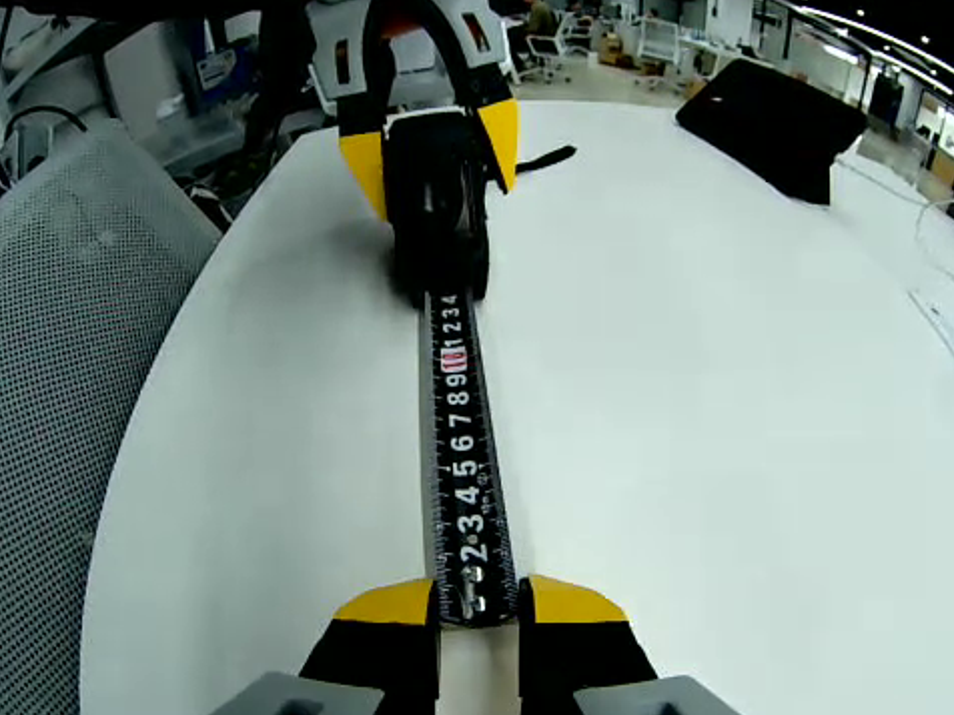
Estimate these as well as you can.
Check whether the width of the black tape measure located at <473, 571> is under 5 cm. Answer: Yes
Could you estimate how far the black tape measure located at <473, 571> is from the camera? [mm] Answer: 115 mm
